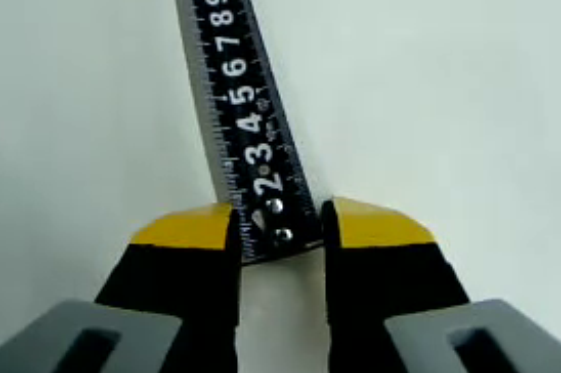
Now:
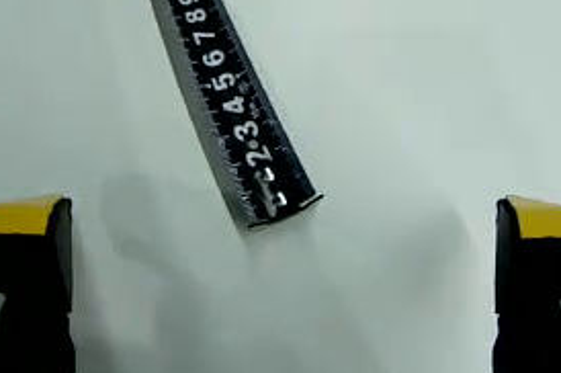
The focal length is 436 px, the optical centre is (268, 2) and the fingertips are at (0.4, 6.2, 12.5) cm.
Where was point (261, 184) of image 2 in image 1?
[266, 216]
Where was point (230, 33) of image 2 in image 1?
[255, 41]
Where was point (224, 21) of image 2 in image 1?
[251, 27]
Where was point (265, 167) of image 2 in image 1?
[273, 197]
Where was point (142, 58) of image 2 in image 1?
[158, 58]
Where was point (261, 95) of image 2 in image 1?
[279, 115]
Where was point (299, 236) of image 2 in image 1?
[299, 278]
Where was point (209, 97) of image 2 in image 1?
[223, 111]
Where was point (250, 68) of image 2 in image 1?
[272, 83]
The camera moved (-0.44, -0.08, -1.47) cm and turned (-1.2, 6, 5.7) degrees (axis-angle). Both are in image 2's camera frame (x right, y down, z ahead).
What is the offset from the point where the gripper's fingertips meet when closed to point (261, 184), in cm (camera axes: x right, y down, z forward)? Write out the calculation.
Match in image 1: (266, 216)
Lens distortion: too large to triangulate
Depth by eye ~ 12.9 cm
Right of the camera ~ -0.2 cm
Down from the camera ~ 5.7 cm
Offset = (right, down, depth) - fingertips = (-0.2, 5.7, 12.9) - (0.4, 6.2, 12.5) = (-0.6, -0.5, 0.4) cm
Between the fingers? yes
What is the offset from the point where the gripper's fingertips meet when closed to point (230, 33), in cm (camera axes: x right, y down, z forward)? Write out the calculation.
Match in image 1: (255, 41)
Lens distortion: small
Without the rotation = (255, 41) rotated by (1.2, -6, -5.7) degrees = (213, 35)
Disparity in x = 213 - 230 = -17 px
Pixels from centre = 213 - 268 = -55 px
Depth = (focal length * move right - pixels from centre * move ahead) / disparity = (436 * (-0.44) - (-55) * (-1.47)) / (-17) = (-191.84 - 80.85) / (-17) = -272.69 / (-17) = 16.0 cm
Right of the camera = (x - centre x) * depth / focal length = (230 - 268) * 16.0 / 436 = -1.4 cm
Down from the camera = (y - centre y) * depth / focal length = (33 - 2) * 16.0 / 436 = 1.1 cm
Offset = (right, down, depth) - fingertips = (-1.4, 1.1, 16.0) - (0.4, 6.2, 12.5) = (-1.8, -5.1, 3.5) cm
Between the fingers? no
